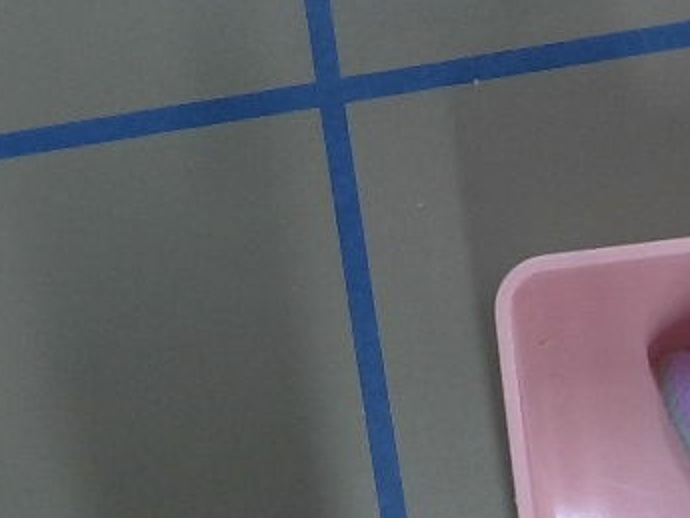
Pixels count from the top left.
### How far is point column 417, row 483 from me, looking through this camera, in cm?
I'd say 36.0 cm.

### What is the distance between point column 675, row 161 and point column 413, row 49, measured point to point, in cm?
approx 10.9 cm

### Say the depth of point column 105, row 265. Report lengths in cm.
Estimated at 36.9 cm.

### Is point column 413, row 49 more distant from the camera than 80 cm?
no

### If you measured straight from point column 13, row 209 to point column 209, row 23 with a ruler, what would you get, in cm?
10.7 cm

### Estimate the distance from the camera to point column 13, row 209. Report lengths in cm.
37.2 cm, roughly.

### Give me the depth of point column 3, row 469. Report lengths in cm.
That's 37.5 cm.

### What's the camera's distance to point column 209, row 23, in cm?
Looks like 36.2 cm.

